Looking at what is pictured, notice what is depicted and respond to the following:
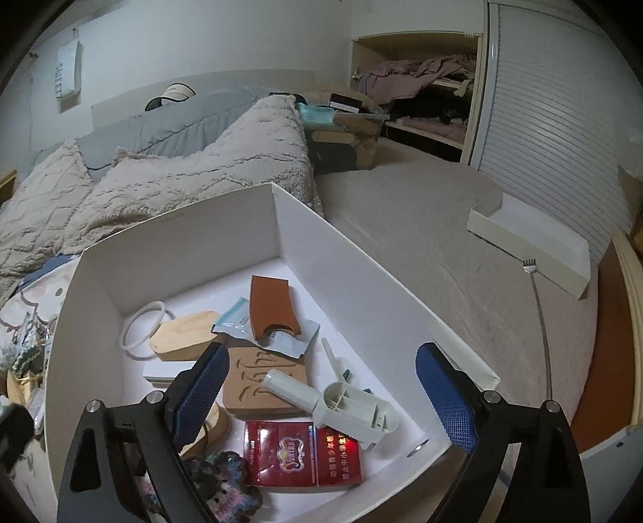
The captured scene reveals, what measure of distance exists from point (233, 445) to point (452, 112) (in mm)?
1344

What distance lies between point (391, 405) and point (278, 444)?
96mm

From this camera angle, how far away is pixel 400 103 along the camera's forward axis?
1008mm

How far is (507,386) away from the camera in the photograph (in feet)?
0.680

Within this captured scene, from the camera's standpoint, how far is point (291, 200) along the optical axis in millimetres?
255

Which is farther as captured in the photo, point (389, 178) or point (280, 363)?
point (389, 178)

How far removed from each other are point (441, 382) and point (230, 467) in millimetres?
157

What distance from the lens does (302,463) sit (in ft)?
0.473

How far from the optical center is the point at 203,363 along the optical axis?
0.292 ft

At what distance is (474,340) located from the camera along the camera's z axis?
0.263m

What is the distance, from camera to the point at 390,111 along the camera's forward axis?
106.3 cm

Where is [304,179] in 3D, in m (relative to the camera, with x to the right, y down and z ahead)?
(-0.033, -0.170, 0.407)

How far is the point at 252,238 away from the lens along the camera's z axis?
0.317 m

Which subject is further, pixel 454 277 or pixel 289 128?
pixel 289 128

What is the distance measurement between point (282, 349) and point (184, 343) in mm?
105

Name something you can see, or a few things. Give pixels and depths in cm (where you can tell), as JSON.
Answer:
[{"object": "thin metal rod", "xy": [542, 323]}, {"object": "brown pouch", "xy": [271, 306], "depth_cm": 25.1}, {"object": "shallow white lid", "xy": [527, 246], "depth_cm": 36.7}, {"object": "red packet", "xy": [302, 453], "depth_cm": 15.0}]

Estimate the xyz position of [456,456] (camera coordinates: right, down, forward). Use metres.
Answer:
(0.119, 0.160, 0.155)

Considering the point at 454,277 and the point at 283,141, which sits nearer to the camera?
the point at 454,277
